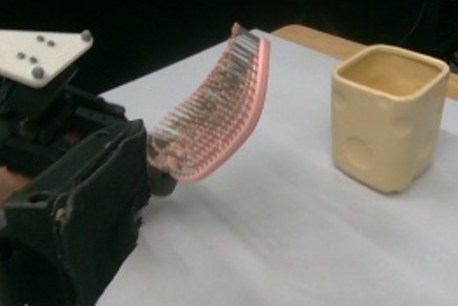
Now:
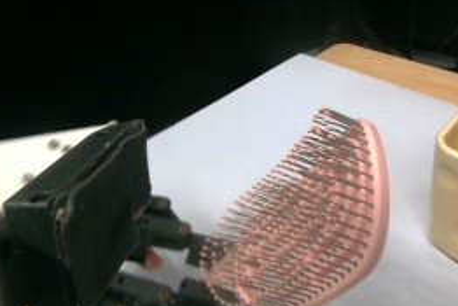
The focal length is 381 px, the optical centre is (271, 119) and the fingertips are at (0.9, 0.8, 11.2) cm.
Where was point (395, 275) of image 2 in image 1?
[302, 186]
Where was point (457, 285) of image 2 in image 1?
[347, 192]
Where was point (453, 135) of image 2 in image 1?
[348, 71]
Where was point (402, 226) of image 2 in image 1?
[316, 157]
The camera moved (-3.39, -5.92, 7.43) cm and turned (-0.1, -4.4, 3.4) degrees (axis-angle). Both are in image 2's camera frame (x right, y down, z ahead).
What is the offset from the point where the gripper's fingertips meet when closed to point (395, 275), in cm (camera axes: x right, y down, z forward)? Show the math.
Same point in image 1: (302, 186)
Lens distortion: small
Corrected for the turn = (302, 186) rotated by (0.1, 4.4, -3.4) degrees = (336, 183)
Shift in y = 183 - 275 = -92 px
Pixels from centre = 183 - 119 = 64 px
Depth = (focal length * move down - pixels from centre * move ahead) / shift = (381 * (-5.92) - 64 * 7.43) / (-92) = (-2255.52 - 475.52) / (-92) = -2731.04 / (-92) = 29.7 cm
Right of the camera = (x - centre x) * depth / focal length = (395 - 271) * 29.7 / 381 = 9.7 cm
Down from the camera = (y - centre y) * depth / focal length = (275 - 119) * 29.7 / 381 = 12.2 cm
From the fingertips = (right, down, depth) - fingertips = (9.7, 12.2, 29.7) - (0.9, 0.8, 11.2) = (8.8, 11.4, 18.5) cm
Between the fingers? no
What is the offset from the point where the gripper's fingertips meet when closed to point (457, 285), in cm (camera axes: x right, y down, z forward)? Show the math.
Same point in image 1: (347, 192)
Lens distortion: small
Corrected for the turn = (347, 192) rotated by (0.1, 4.4, -3.4) degrees = (382, 187)
Shift in y = 187 - 285 = -98 px
Pixels from centre = 187 - 119 = 68 px
Depth = (focal length * move down - pixels from centre * move ahead) / shift = (381 * (-5.92) - 68 * 7.43) / (-98) = (-2255.52 - 505.24) / (-98) = -2760.76 / (-98) = 28.2 cm
Right of the camera ≈ 13.9 cm
Down from the camera ≈ 12.4 cm
From the fingertips = (right, down, depth) - fingertips = (13.9, 12.4, 28.2) - (0.9, 0.8, 11.2) = (13.0, 11.6, 17.0) cm
Between the fingers? no
